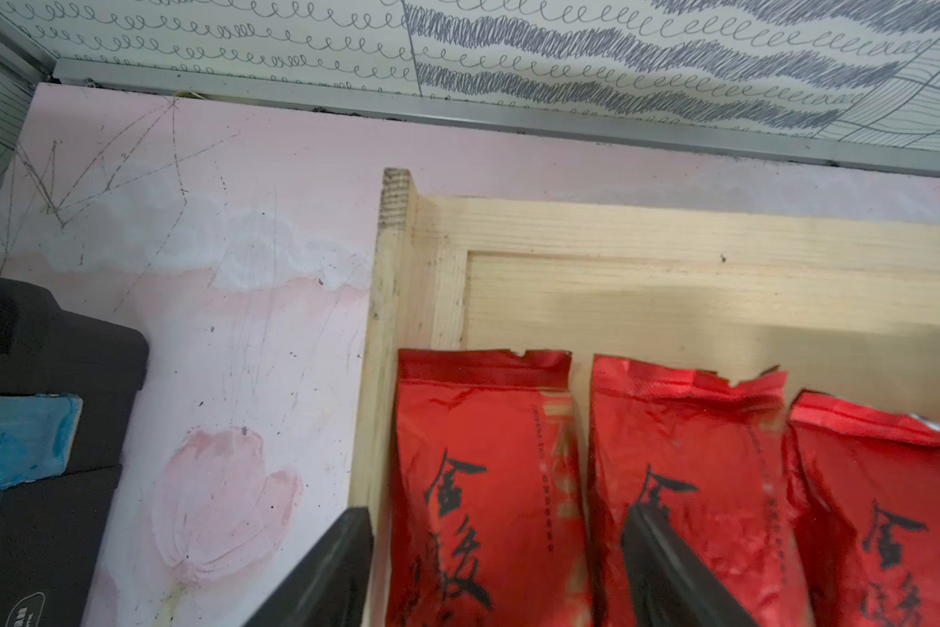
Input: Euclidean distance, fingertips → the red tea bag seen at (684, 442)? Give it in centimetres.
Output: About 5.0 cm
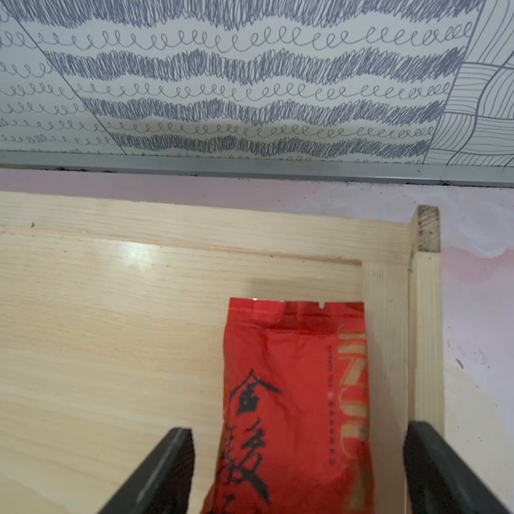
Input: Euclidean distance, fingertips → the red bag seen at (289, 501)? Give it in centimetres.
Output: About 1.6 cm
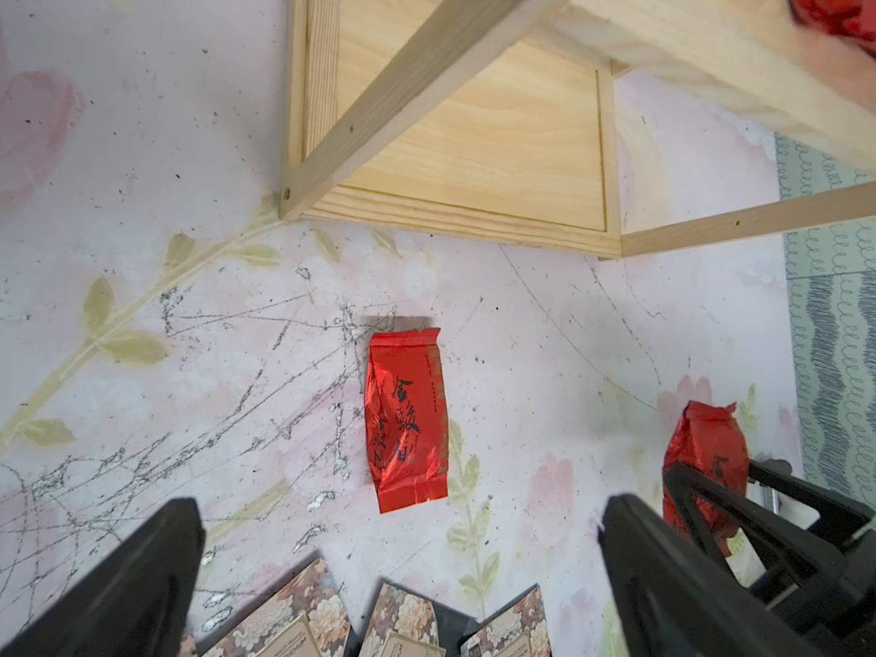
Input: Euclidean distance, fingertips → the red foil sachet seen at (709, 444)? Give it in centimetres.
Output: About 25.8 cm
